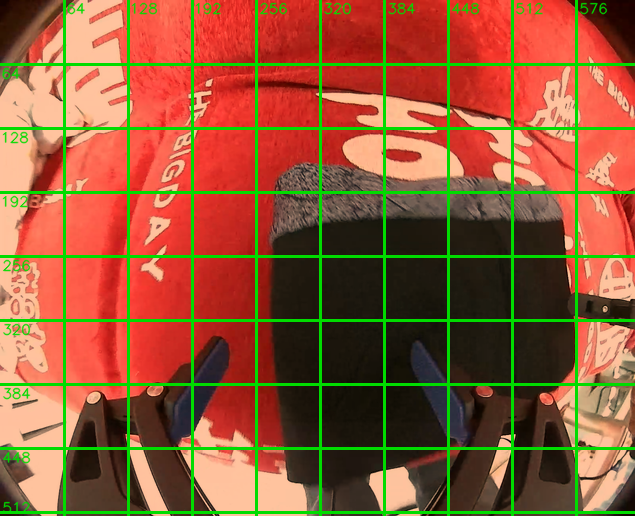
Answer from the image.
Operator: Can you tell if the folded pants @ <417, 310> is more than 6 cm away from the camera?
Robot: Yes
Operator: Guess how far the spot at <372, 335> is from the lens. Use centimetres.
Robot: 12.7 cm
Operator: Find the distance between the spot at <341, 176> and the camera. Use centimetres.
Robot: 15.5 cm
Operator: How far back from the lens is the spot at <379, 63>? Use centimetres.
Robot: 19.4 cm
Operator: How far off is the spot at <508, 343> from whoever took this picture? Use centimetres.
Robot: 12.3 cm
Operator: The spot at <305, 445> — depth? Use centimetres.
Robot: 11.3 cm
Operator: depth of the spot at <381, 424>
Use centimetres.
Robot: 11.3 cm
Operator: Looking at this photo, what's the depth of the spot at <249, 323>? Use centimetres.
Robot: 17.9 cm
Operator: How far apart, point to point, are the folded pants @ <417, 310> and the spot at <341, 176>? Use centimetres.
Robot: 9.8 cm
